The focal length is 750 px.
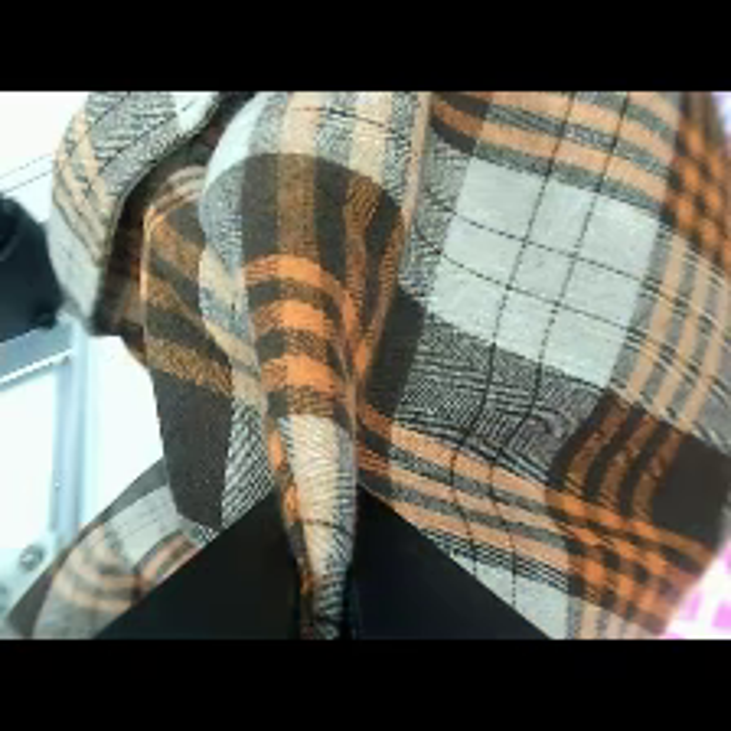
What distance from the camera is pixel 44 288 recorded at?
66.6 cm

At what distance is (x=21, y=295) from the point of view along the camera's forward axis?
65.9 centimetres

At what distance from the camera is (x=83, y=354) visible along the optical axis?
2.173ft

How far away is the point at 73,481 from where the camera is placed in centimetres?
58.2

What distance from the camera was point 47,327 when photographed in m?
0.697

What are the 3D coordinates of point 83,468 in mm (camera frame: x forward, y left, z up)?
(585, 183, -49)

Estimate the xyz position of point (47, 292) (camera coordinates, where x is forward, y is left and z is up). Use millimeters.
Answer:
(671, 242, 102)

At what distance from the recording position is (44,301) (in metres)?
0.675

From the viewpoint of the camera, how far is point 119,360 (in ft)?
2.100

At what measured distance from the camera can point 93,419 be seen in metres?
0.612

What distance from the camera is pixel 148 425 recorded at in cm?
58.4
